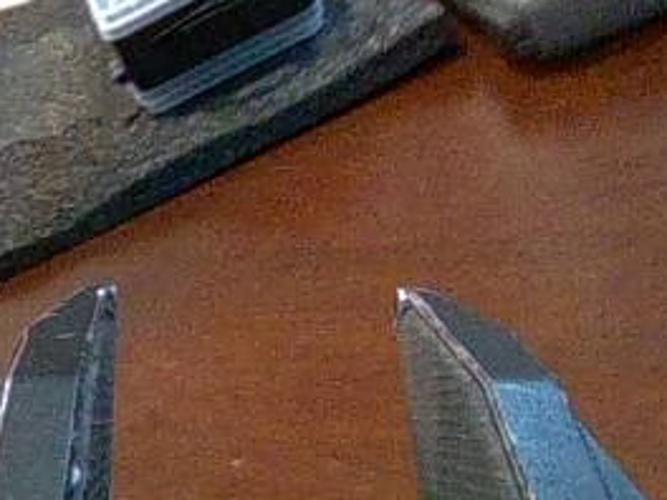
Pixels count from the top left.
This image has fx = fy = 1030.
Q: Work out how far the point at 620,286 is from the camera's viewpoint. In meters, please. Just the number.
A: 0.29
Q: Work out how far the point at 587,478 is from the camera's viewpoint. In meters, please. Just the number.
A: 0.08
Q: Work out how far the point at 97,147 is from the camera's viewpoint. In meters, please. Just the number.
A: 0.46
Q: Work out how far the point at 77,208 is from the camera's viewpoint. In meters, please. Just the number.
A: 0.43
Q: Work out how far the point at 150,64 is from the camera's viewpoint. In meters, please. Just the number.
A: 0.46
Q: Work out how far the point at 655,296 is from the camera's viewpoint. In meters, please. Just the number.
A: 0.29
